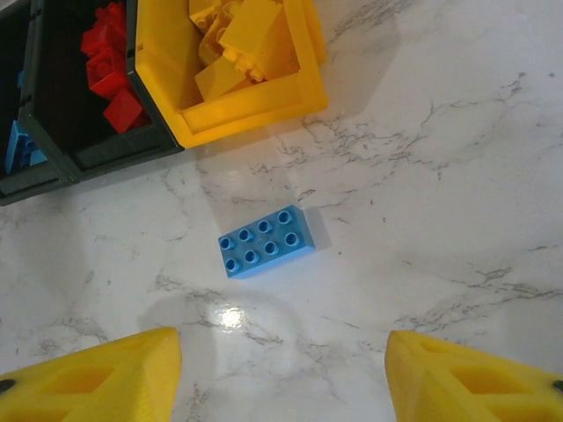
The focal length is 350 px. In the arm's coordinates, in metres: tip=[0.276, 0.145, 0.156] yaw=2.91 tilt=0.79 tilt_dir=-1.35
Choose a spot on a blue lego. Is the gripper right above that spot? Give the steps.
Blue lego: pixel (278, 237)
Where the gripper would land: (374, 324)
Offset right in the image ≈ -0.058 m
Offset up in the image ≈ 0.057 m
Image right, in the arm's axes = (cos(yaw), sin(yaw)) = (cos(2.91), sin(2.91)) = (-0.973, 0.230)
Image up, in the arm's axes = (-sin(yaw), cos(yaw)) = (-0.230, -0.973)
Move = offset right · image right + offset up · image up = -0.058 · (-0.973, 0.230) + 0.057 · (-0.230, -0.973) = (0.043, -0.069) m
Goal = tip + move = (0.276, 0.145) + (0.043, -0.069) = (0.319, 0.076) m
Distance to move = √(0.043² + (-0.069)²) = 0.081 m
Lined up (within 0.02 m)? 0.081 ≥ 0.02, so no
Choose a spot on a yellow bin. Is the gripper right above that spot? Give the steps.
Yellow bin: pixel (167, 59)
Where the gripper would land: (374, 324)
Offset right in the image ≈ -0.126 m
Offset up in the image ≈ 0.187 m
Image right, in the arm's axes = (cos(yaw), sin(yaw)) = (cos(2.91), sin(2.91)) = (-0.973, 0.230)
Image up, in the arm's axes = (-sin(yaw), cos(yaw)) = (-0.230, -0.973)
Move = offset right · image right + offset up · image up = -0.126 · (-0.973, 0.230) + 0.187 · (-0.230, -0.973) = (0.080, -0.211) m
Goal = tip + move = (0.276, 0.145) + (0.080, -0.211) = (0.356, -0.066) m
Distance to move = √(0.080² + (-0.211)²) = 0.226 m
Lined up (within 0.02 m)? 0.226 ≥ 0.02, so no
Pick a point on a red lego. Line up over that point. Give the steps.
Red lego: pixel (106, 68)
Where the gripper would land: (374, 324)
Offset right in the image ≈ -0.214 m
Offset up in the image ≈ 0.218 m
Image right, in the arm's axes = (cos(yaw), sin(yaw)) = (cos(2.91), sin(2.91)) = (-0.973, 0.230)
Image up, in the arm's axes = (-sin(yaw), cos(yaw)) = (-0.230, -0.973)
Move = offset right · image right + offset up · image up = -0.214 · (-0.973, 0.230) + 0.218 · (-0.230, -0.973) = (0.158, -0.261) m
Goal = tip + move = (0.276, 0.145) + (0.158, -0.261) = (0.434, -0.116) m
Distance to move = √(0.158² + (-0.261)²) = 0.305 m
Lined up before moving (within 0.02 m)? 0.305 ≥ 0.02, so no
